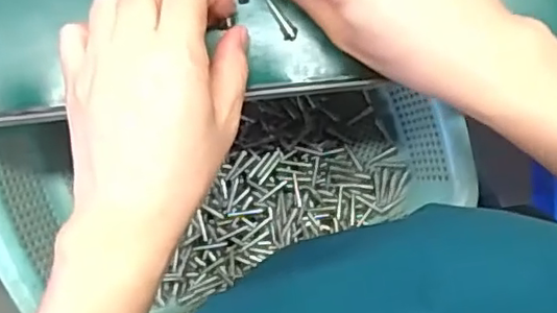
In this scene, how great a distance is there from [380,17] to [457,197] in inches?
7.18

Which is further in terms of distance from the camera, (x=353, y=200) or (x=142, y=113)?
(x=353, y=200)

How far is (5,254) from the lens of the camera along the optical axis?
40.6 centimetres

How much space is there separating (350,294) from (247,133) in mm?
251

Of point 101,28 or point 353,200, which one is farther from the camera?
point 353,200

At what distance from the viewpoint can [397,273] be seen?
0.223 m

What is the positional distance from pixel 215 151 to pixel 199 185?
17 millimetres

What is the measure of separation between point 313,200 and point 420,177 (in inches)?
3.40

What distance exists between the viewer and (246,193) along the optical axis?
45.6 centimetres

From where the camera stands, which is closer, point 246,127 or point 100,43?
point 100,43

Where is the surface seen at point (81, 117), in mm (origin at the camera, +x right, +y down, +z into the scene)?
(-88, -17, 295)

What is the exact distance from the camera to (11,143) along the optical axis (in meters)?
0.426

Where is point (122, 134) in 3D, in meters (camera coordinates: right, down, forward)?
(-0.067, -0.009, 0.279)

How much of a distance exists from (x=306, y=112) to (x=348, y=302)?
25.9 centimetres

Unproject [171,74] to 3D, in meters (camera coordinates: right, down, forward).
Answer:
(-0.045, -0.035, 0.278)

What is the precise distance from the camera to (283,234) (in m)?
0.456

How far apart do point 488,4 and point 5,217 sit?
0.313 meters

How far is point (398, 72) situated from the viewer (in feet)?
0.965

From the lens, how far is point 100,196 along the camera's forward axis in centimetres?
28.5

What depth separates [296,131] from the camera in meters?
0.465

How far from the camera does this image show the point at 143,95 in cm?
27.8
